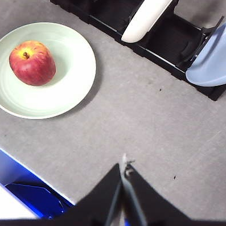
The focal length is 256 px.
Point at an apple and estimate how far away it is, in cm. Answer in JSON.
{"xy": [32, 62], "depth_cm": 42.0}
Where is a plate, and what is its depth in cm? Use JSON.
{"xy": [73, 70], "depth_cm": 49.2}
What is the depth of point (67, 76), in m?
0.489
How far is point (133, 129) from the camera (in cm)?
46.4
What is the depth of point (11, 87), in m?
0.472
